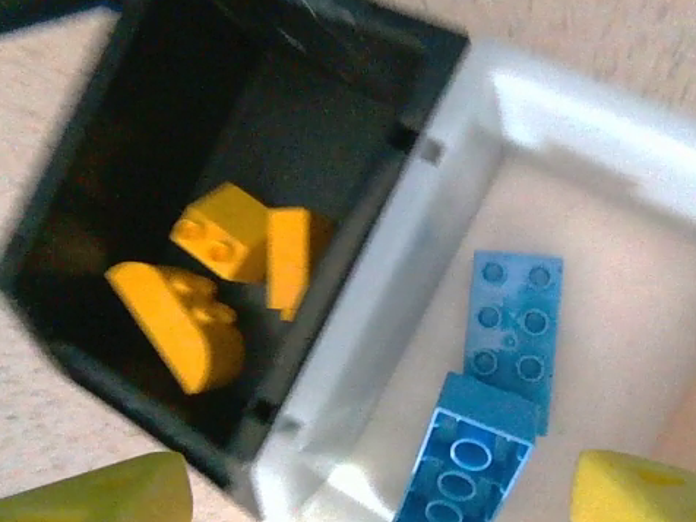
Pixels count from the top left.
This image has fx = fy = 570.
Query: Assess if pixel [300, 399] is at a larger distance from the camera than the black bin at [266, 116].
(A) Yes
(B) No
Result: (B) No
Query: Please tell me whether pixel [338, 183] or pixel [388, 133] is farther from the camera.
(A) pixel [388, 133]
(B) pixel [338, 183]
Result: (B) pixel [338, 183]
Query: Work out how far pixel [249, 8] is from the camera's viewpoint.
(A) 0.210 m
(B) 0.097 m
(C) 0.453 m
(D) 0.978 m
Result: (A) 0.210 m
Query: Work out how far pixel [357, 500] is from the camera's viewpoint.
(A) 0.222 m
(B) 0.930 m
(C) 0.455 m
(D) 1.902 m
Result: (A) 0.222 m
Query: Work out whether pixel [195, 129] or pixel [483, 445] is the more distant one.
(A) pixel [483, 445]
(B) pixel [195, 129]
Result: (B) pixel [195, 129]
